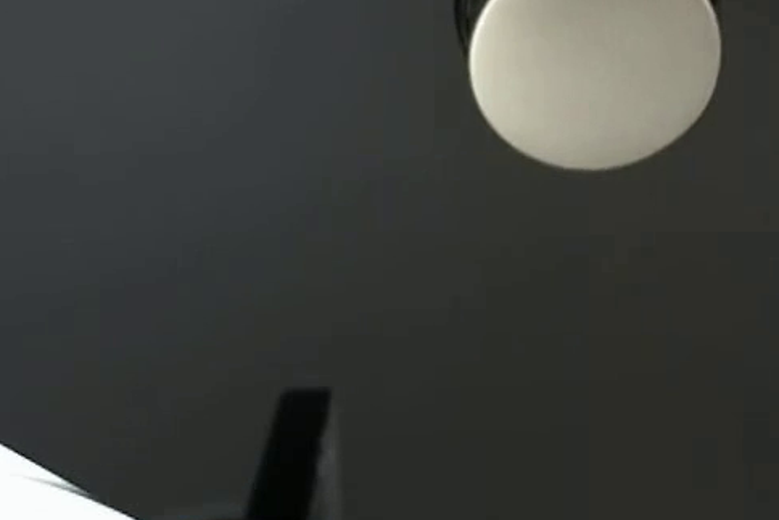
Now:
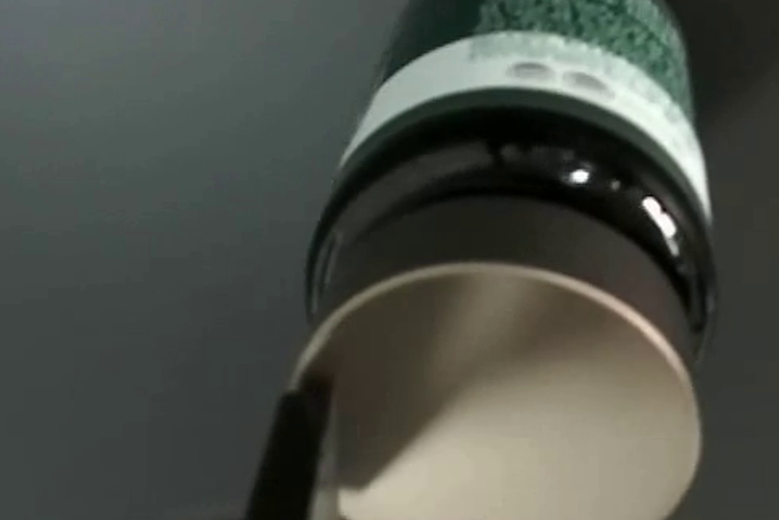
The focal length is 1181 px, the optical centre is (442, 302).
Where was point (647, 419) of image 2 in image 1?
[605, 24]
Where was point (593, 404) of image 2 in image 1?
[571, 16]
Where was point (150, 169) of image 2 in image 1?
out of view
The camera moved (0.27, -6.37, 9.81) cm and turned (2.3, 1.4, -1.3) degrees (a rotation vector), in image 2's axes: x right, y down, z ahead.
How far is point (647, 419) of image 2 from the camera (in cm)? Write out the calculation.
In image 1: (605, 24)
Lens distortion: small
Corrected for the turn = (605, 24) rotated by (-2.3, -1.4, 1.3) degrees = (580, 78)
Disparity in y = 78 - 419 = -341 px
Pixels from centre = 78 - 302 = -224 px
Depth = (focal length * move down - pixels from centre * move ahead) / disparity = (1181 * (-6.37) - (-224) * 9.81) / (-341) = (-7522.97 - (-2197.44)) / (-341) = -5325.53 / (-341) = 15.6 cm
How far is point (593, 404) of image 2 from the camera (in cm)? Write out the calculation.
In image 1: (571, 16)
Lens distortion: small
Corrected for the turn = (571, 16) rotated by (-2.3, -1.4, 1.3) degrees = (547, 69)
Disparity in y = 69 - 404 = -335 px
Pixels from centre = 69 - 302 = -233 px
Depth = (focal length * move down - pixels from centre * move ahead) / disparity = (1181 * (-6.37) - (-233) * 9.81) / (-335) = (-7522.97 - (-2285.73)) / (-335) = -5237.24 / (-335) = 15.6 cm
